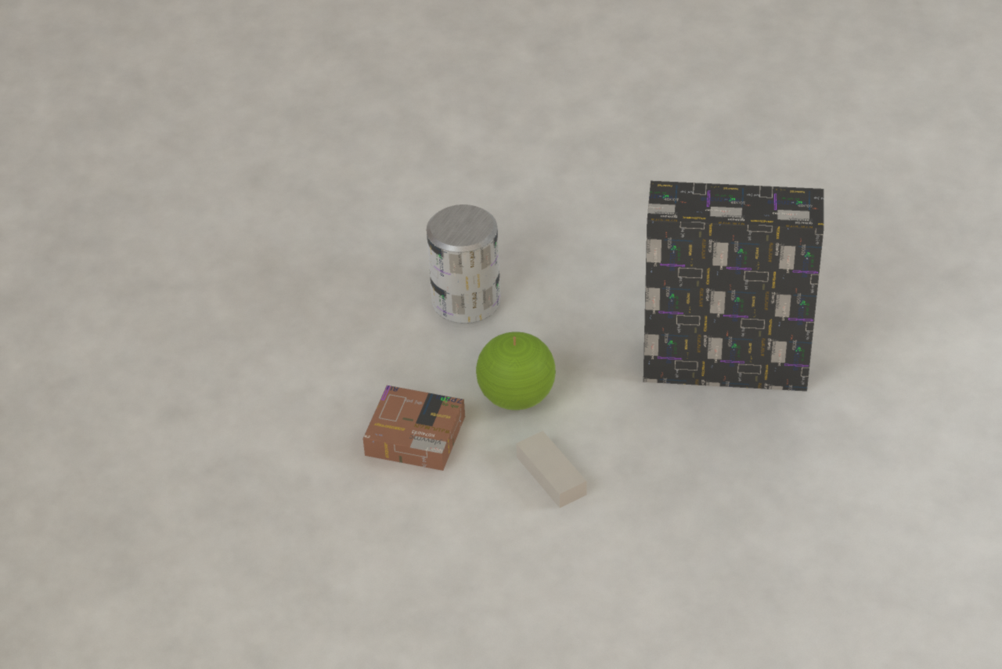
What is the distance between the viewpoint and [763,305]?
201.4 centimetres

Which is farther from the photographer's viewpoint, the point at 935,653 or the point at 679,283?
the point at 679,283

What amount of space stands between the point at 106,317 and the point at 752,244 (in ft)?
2.34

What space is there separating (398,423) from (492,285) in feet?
0.67

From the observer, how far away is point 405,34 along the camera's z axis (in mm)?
2553

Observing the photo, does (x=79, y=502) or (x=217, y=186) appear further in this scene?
(x=217, y=186)

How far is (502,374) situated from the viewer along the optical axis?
203.7 cm

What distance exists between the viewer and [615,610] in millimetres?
1899

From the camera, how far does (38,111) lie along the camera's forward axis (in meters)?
2.47

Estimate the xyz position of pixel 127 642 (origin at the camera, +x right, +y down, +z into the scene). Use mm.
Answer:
(-344, 284, 1891)

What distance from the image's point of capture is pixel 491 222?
6.982 feet

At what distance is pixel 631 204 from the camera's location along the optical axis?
7.577ft

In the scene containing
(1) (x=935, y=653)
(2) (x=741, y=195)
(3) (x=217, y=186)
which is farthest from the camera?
(3) (x=217, y=186)

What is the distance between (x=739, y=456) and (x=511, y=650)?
0.33 metres

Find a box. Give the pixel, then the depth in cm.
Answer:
(731, 284), 199.9 cm

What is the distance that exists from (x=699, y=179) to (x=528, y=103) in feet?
0.80

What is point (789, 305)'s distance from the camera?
2011 mm

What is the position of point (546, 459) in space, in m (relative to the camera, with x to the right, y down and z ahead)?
(0.045, 0.122, 2.009)
